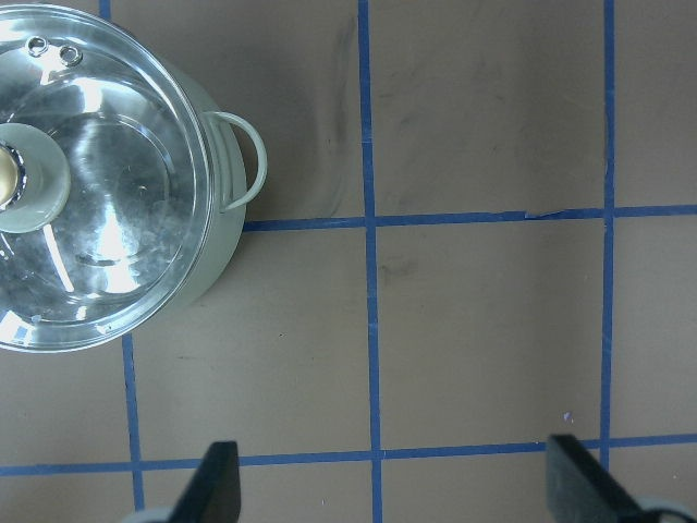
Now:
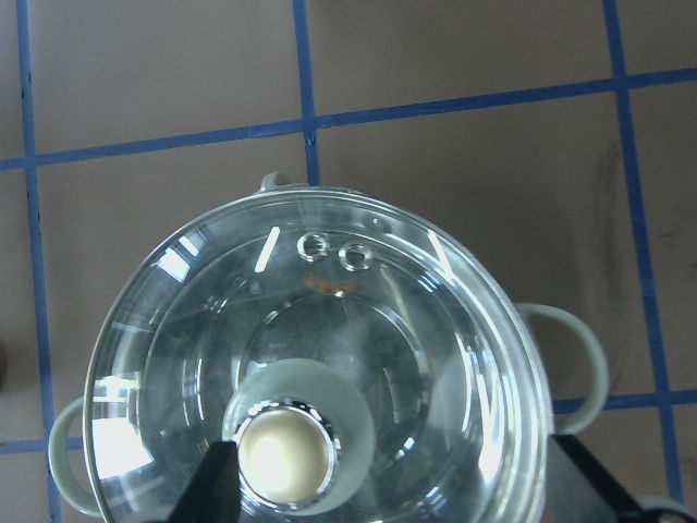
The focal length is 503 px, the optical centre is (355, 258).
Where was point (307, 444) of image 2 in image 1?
[5, 169]
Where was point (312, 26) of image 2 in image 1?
out of view
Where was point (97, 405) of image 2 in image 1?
out of view
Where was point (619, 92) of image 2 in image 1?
out of view
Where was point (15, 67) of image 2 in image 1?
out of view
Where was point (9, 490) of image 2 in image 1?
out of view
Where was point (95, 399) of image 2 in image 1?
out of view
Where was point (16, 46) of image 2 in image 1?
out of view
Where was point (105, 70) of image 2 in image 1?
out of view
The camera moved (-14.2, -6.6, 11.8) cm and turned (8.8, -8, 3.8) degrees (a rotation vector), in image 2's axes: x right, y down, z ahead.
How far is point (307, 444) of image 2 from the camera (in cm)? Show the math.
In image 1: (5, 169)
Lens distortion: small
Corrected for the turn = (5, 169) rotated by (-8.8, 8, -3.8) degrees = (102, 270)
Disparity in x = 102 − 307 = -205 px
Pixels from centre = 102 − 355 = -253 px
Depth = (focal length × move right − pixels from centre × move ahead) / disparity = (503 × (-14.2) − (-253) × 11.8) / (-205) = (-7142.6 − (-2985.4)) / (-205) = -4157.2 / (-205) = 20.3 cm
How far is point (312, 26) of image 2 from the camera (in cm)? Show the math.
In image 1: out of view, so can't triangulate
Depth by eye ≈ 40.7 cm
